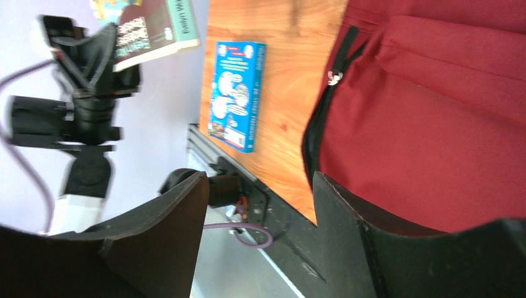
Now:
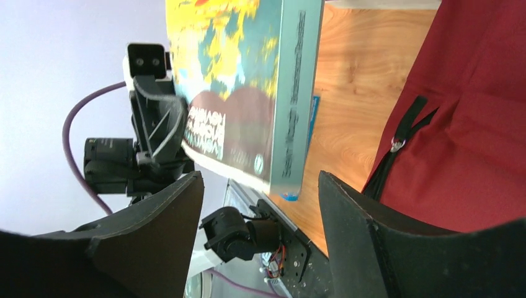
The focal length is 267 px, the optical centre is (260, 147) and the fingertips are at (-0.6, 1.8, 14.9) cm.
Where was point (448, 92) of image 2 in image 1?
[379, 21]
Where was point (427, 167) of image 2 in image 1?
[362, 98]
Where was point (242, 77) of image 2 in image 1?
out of view
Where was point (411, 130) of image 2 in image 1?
[346, 62]
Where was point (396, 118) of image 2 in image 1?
[335, 53]
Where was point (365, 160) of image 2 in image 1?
[311, 102]
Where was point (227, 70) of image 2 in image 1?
out of view
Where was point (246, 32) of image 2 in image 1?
out of view
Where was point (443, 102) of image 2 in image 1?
[374, 31]
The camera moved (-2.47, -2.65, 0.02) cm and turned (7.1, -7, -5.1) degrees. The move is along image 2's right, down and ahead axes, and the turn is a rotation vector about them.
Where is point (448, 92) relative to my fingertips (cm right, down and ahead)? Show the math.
Match in image 1: (379, 21)
Lens distortion: small
Corrected for the turn = (379, 21) rotated by (-7.1, 7, 5.1) degrees = (423, 65)
Parallax in y = 65 - 92 = -27 px
Pixels from centre = 65 - 147 = -82 px
Depth = (focal length * move down - pixels from centre * move ahead) / parallax = (267 * (-2.65) - (-82) * 0.02) / (-27) = (-707.55 - (-1.64)) / (-27) = -705.91 / (-27) = 26.1 cm
Right of the camera ≈ 18.7 cm
Down from the camera ≈ -5.5 cm
From the fingertips = (right, down, depth) - fingertips = (18.7, -5.5, 26.1) - (-0.6, 1.8, 14.9) = (19.3, -7.3, 11.2) cm
Between the fingers? no
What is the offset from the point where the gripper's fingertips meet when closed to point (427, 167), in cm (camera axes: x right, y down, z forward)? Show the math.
Match in image 1: (362, 98)
Lens distortion: small
Corrected for the turn = (362, 98) rotated by (-7.1, 7, 5.1) degrees = (402, 141)
Parallax in y = 141 - 167 = -26 px
Pixels from centre = 141 - 147 = -6 px
Depth = (focal length * move down - pixels from centre * move ahead) / parallax = (267 * (-2.65) - (-6) * 0.02) / (-26) = (-707.55 - (-0.12)) / (-26) = -707.43 / (-26) = 27.2 cm
Right of the camera ≈ 17.2 cm
Down from the camera ≈ 2.1 cm
From the fingertips = (right, down, depth) - fingertips = (17.2, 2.1, 27.2) - (-0.6, 1.8, 14.9) = (17.8, 0.3, 12.3) cm
Between the fingers? no
